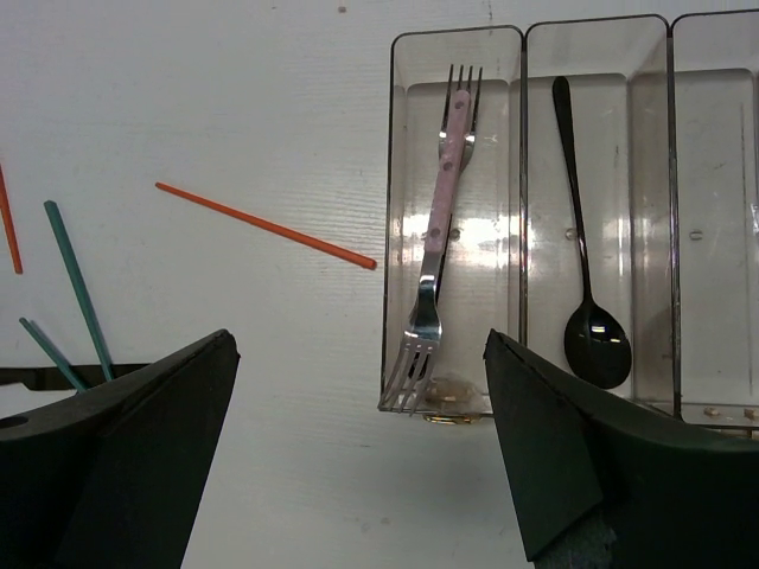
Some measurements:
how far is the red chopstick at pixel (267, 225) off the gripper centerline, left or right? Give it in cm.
Left: 7.9 cm
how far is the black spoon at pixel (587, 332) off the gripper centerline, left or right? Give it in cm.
Right: 13.8 cm
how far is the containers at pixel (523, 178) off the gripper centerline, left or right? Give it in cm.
Right: 9.6 cm
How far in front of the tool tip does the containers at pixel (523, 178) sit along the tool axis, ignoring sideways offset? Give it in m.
About 0.158 m
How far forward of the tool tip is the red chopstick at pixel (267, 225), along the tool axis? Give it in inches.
About 6.9 in
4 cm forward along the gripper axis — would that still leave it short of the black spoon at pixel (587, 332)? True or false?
True
